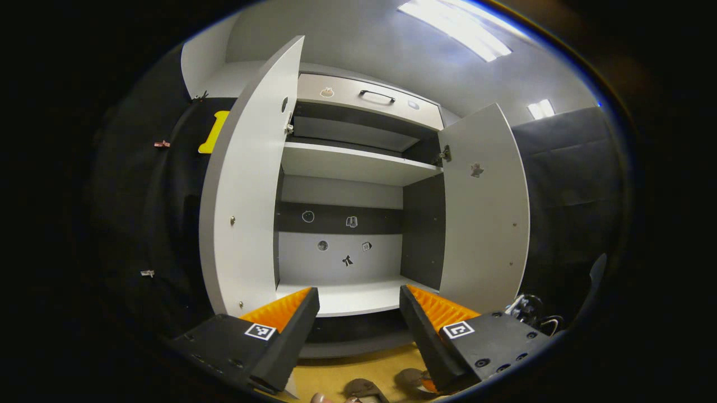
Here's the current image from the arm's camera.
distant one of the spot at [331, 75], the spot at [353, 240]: the spot at [353, 240]
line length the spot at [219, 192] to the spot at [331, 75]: 0.595 m
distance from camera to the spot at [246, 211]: 0.177 m
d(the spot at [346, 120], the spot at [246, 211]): 0.482 m
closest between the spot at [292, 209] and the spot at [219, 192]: the spot at [219, 192]
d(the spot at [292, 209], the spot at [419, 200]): 0.475 m
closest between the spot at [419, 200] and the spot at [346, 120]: the spot at [346, 120]
